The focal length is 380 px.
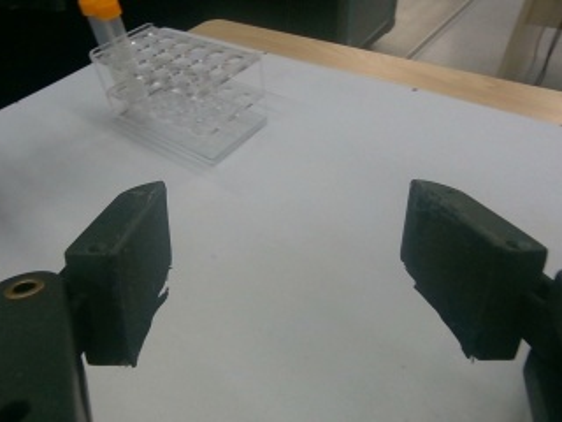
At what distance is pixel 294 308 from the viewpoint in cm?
24.4

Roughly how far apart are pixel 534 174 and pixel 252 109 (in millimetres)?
261

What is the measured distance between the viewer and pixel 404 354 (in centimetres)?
22.1

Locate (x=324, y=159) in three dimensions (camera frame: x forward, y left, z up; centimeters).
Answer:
(34.3, -3.8, 4.6)

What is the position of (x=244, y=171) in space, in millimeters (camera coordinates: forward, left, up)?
(339, 32, 35)

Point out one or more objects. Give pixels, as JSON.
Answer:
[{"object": "clear rack", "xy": [187, 94]}]

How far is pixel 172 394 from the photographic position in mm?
210

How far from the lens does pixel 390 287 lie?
0.825 ft

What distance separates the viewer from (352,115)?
0.387 m

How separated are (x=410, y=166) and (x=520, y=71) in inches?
56.89

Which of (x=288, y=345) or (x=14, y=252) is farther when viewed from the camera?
(x=14, y=252)

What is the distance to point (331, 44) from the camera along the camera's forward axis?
54.5 centimetres

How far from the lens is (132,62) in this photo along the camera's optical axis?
34.9 centimetres

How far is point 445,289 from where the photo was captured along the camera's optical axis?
88mm

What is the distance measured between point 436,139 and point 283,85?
17.9 cm

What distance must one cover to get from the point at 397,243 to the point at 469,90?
26.4 centimetres

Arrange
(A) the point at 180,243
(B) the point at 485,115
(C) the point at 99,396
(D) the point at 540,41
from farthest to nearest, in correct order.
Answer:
(D) the point at 540,41
(B) the point at 485,115
(A) the point at 180,243
(C) the point at 99,396

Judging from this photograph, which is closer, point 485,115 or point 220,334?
point 220,334
